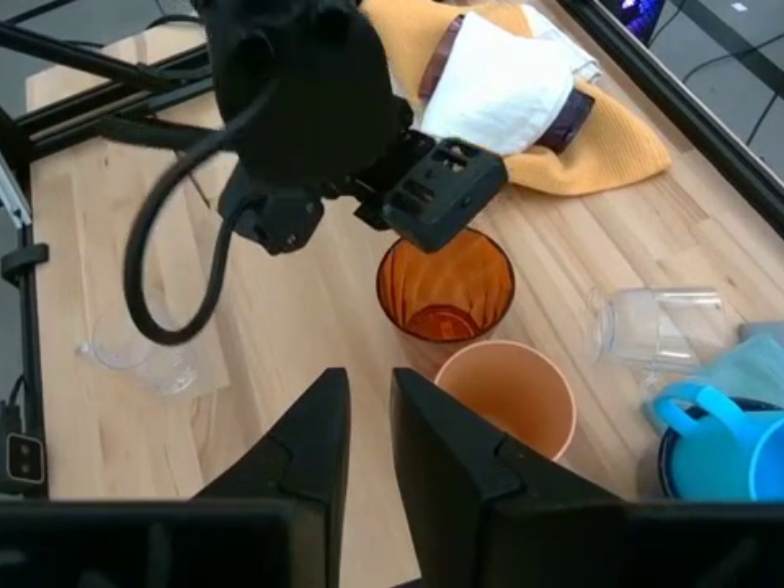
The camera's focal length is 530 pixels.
vertical end effector jog to the light-blue mug in wrist frame:
131mm down
the light-blue mug L/R of the gripper:
right
distance from camera to the light-blue mug:
293mm
depth of the orange cup located at (498, 374):
332mm
